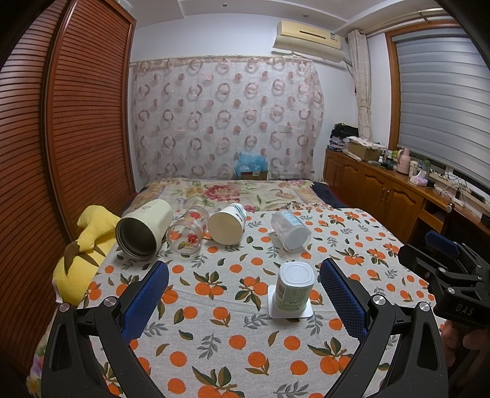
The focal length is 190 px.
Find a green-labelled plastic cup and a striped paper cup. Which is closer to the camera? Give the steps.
Green-labelled plastic cup: at (295, 288), depth ≈ 20.2 cm
Striped paper cup: at (227, 223), depth ≈ 35.1 cm
Compare the depths: 20.2 < 35.1
Closer to the camera: green-labelled plastic cup
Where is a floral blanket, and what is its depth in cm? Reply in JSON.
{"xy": [233, 190], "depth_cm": 138.2}
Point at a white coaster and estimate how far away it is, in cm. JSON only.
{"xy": [289, 311], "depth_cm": 22.7}
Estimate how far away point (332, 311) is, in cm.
22.2
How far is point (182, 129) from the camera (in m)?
1.95
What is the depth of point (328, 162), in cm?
219.8
